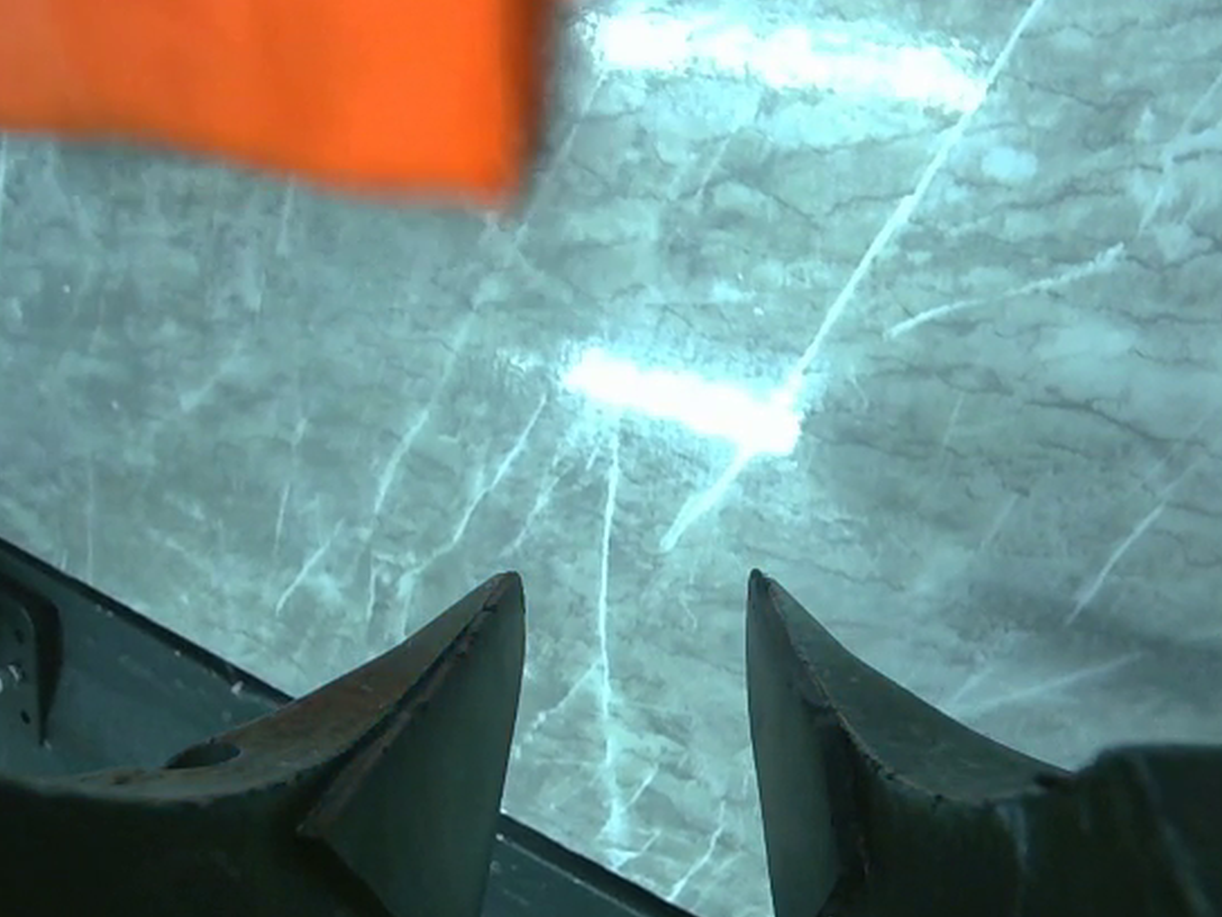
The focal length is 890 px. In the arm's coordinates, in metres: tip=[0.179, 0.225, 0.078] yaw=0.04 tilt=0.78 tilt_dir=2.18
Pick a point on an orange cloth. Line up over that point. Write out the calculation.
Orange cloth: pixel (367, 70)
Where the gripper would land: (779, 505)
Gap right in the picture ≈ -0.096 m
Gap up in the picture ≈ 0.100 m
Picture right, in the arm's axes = (cos(yaw), sin(yaw)) = (cos(0.04), sin(0.04)) = (0.999, 0.040)
Picture up, in the arm's axes = (-sin(yaw), cos(yaw)) = (-0.040, 0.999)
Move = gap right · picture right + gap up · picture up = -0.096 · (0.999, 0.040) + 0.100 · (-0.040, 0.999) = (-0.100, 0.096) m
Target = tip + move = (0.179, 0.225) + (-0.100, 0.096) = (0.079, 0.321) m
Length of the move = √((-0.100)² + 0.096²) = 0.139 m
Lined up already (within 0.02 m)? 0.139 ≥ 0.02, so no
